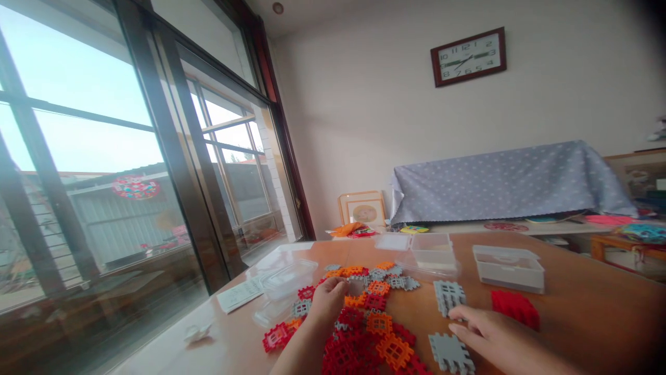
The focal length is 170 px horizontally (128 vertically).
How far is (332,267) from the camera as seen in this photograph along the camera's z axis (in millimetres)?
641

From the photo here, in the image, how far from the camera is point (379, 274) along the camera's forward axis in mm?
557

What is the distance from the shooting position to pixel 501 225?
1.42 m

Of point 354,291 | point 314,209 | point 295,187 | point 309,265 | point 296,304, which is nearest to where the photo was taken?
point 354,291

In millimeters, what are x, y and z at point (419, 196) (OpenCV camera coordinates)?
(749, 44, 1462)

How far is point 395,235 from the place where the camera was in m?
0.60

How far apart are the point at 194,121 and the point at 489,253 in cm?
133.2

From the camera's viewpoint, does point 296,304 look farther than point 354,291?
Yes

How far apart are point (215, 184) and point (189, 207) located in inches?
7.14

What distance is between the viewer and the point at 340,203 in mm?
1829

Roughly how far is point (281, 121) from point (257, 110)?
26.0cm

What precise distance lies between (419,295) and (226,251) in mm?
910

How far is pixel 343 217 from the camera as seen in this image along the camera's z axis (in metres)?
1.87

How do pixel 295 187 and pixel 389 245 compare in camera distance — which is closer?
pixel 389 245

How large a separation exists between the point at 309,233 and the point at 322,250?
1.05 m

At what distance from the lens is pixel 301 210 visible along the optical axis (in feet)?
5.61

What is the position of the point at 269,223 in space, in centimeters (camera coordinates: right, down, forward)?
(-90.4, 57.8, 231.9)

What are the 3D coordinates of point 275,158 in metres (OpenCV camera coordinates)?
(-0.588, -0.443, 1.656)

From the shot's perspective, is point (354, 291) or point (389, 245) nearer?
point (354, 291)

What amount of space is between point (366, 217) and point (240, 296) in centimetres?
143.9

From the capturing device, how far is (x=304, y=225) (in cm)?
177.1

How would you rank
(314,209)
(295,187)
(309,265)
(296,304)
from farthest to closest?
(314,209) > (295,187) > (309,265) > (296,304)

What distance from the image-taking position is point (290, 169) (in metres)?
1.64
